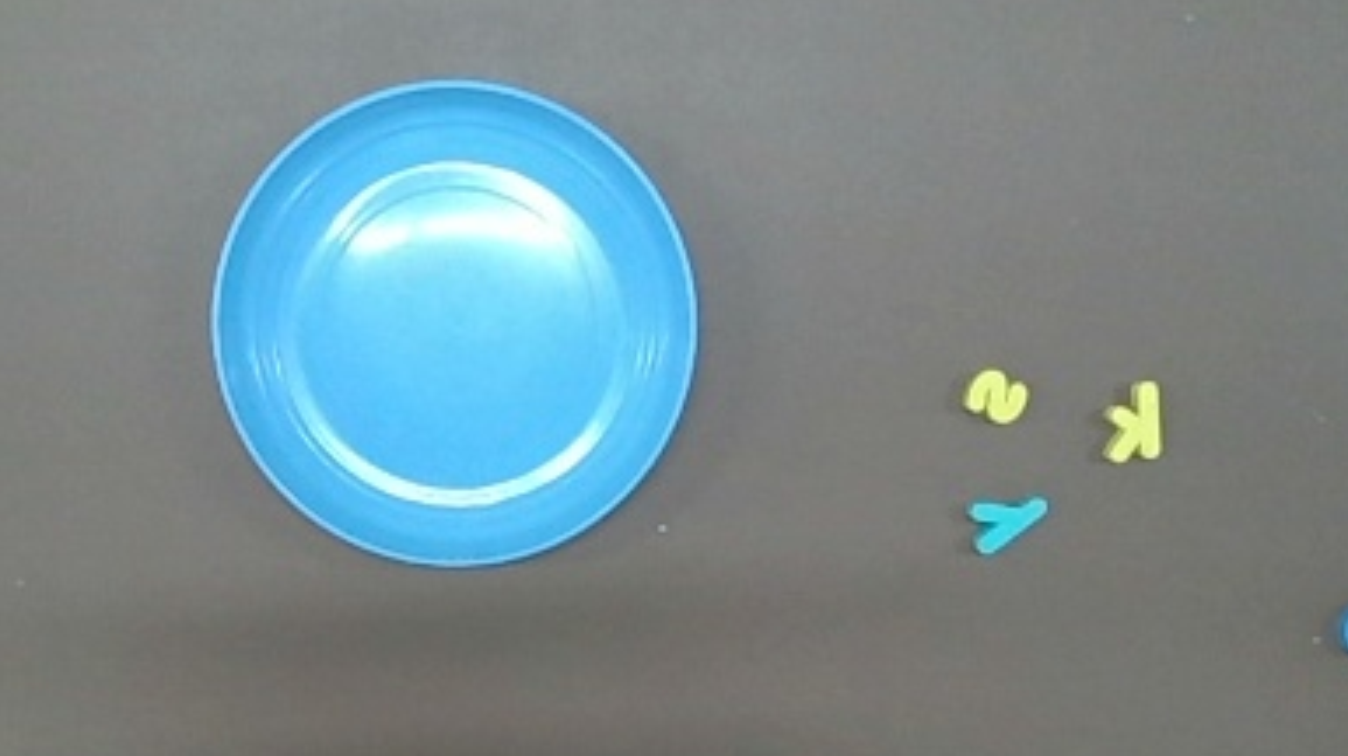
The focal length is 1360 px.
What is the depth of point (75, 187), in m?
0.569
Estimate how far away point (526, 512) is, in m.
0.572
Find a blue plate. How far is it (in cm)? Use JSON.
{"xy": [456, 288], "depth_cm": 56.5}
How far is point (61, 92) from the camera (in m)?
0.564
